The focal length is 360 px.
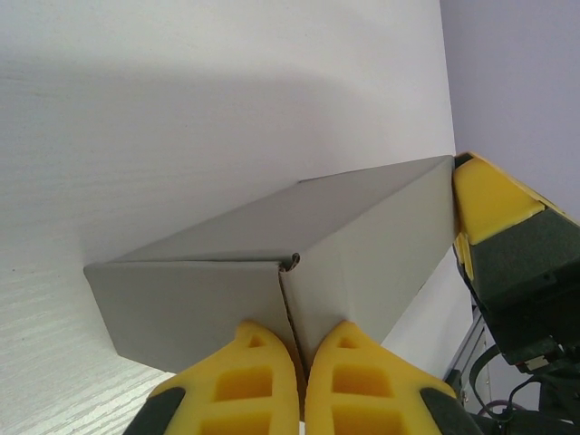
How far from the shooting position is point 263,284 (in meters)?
0.078

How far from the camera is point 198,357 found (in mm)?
108

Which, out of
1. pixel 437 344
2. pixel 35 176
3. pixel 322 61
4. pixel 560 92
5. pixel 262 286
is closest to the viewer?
pixel 262 286

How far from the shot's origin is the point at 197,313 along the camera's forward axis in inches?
3.88

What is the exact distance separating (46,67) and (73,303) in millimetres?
88

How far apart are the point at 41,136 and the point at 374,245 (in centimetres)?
12.3

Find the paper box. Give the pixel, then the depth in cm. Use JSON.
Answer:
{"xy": [362, 236], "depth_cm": 10.0}

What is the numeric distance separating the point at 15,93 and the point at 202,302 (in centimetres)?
10.0

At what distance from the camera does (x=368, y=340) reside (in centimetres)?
7.9

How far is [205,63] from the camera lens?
0.615 ft

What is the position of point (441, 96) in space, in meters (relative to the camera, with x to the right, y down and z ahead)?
(0.240, -0.188, 0.549)

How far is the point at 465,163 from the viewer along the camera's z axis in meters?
0.167

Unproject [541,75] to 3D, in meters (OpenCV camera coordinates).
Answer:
(0.388, -0.217, 0.537)

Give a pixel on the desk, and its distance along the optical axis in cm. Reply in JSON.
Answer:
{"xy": [182, 91], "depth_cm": 17.5}

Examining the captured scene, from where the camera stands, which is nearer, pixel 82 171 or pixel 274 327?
pixel 274 327

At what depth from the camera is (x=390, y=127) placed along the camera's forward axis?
1.248ft

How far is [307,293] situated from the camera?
0.078 metres

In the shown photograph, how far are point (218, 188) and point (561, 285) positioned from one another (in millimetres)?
168

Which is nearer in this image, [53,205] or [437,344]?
[53,205]
